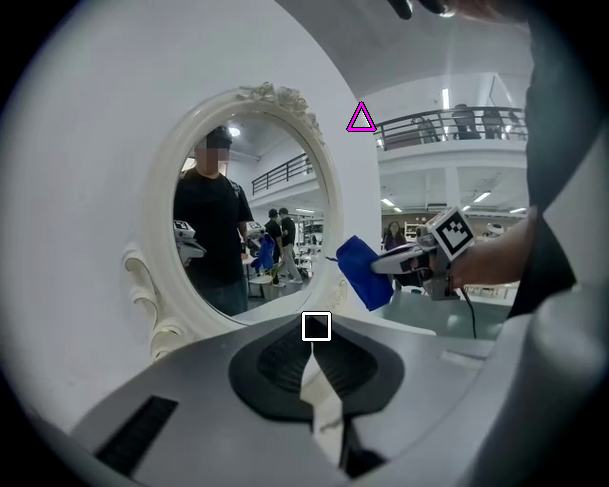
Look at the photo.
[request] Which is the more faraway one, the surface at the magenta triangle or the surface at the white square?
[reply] surface at the magenta triangle
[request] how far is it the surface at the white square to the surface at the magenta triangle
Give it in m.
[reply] 1.300
